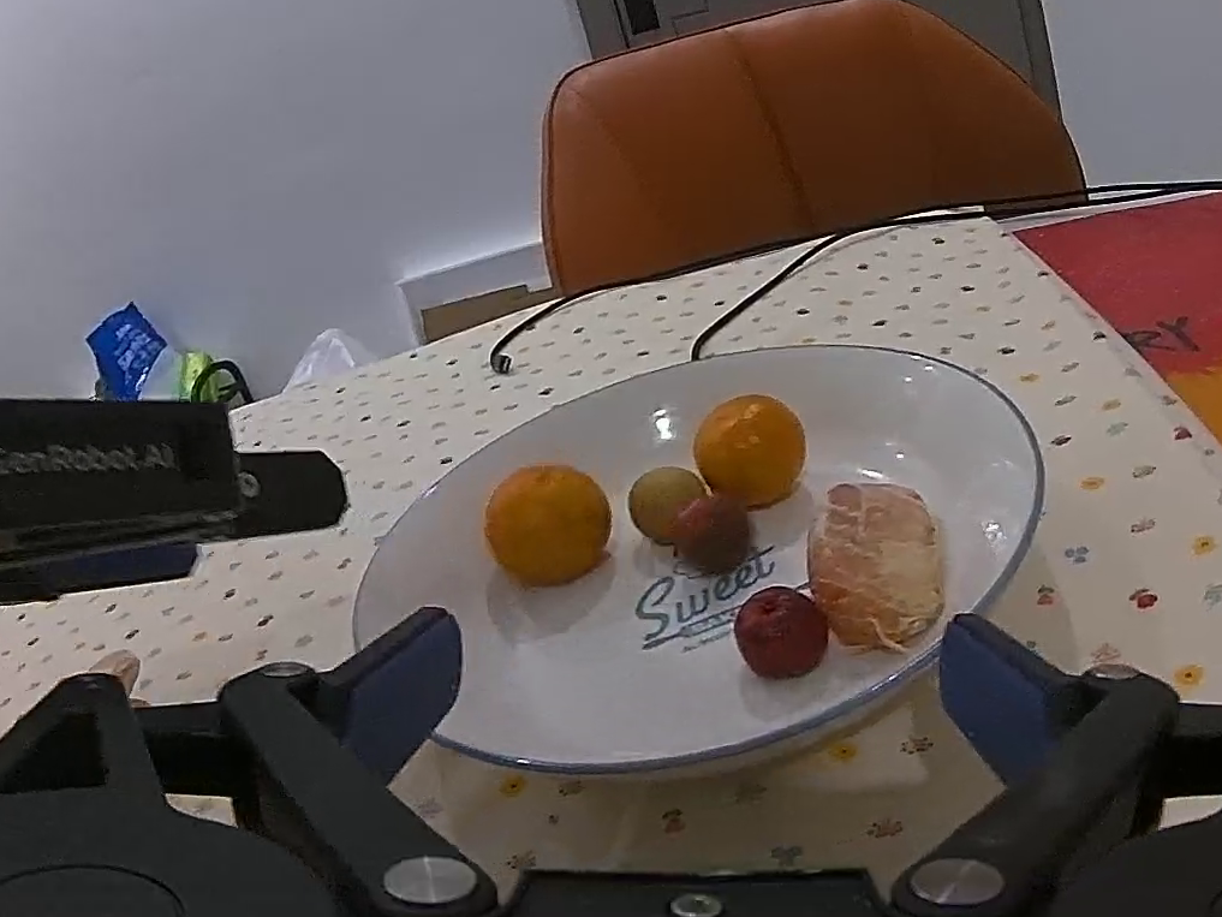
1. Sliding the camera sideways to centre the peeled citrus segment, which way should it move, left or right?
right
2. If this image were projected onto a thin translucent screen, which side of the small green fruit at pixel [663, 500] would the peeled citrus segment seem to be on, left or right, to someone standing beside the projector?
right
